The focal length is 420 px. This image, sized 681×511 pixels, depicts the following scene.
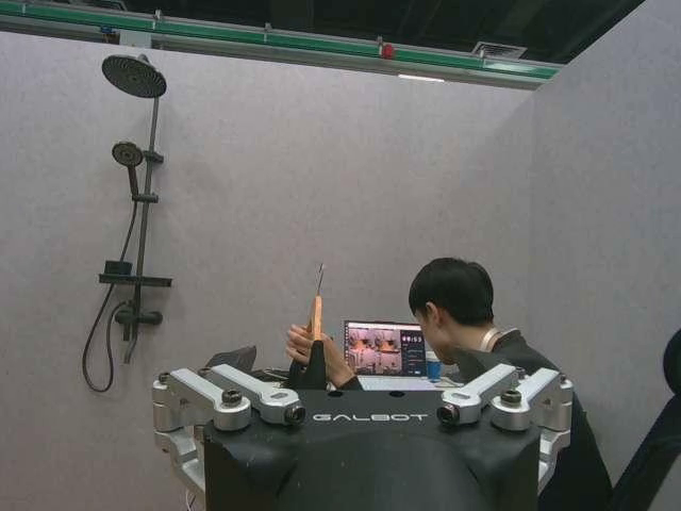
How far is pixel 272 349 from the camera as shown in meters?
1.917

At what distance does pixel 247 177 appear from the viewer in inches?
76.94

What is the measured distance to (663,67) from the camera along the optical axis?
136.2cm

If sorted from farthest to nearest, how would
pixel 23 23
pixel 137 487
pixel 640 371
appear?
pixel 23 23 → pixel 137 487 → pixel 640 371

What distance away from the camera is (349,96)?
202.7 centimetres

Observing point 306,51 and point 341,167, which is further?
point 306,51

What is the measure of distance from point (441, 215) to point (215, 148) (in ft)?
3.686

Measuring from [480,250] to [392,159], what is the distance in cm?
62.4

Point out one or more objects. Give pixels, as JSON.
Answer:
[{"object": "light wooden hanger", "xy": [316, 316]}]

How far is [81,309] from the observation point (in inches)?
72.53

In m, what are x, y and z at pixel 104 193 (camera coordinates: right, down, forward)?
(-1.056, -0.293, 1.884)

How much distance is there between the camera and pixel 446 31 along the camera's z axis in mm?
4845

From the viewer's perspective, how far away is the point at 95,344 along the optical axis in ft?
6.032

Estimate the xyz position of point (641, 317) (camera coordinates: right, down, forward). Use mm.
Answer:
(1015, 201, 1379)

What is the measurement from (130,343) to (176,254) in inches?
16.83

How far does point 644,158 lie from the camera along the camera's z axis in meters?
1.412

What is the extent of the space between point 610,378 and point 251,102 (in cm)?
188.6

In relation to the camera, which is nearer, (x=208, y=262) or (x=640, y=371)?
(x=640, y=371)
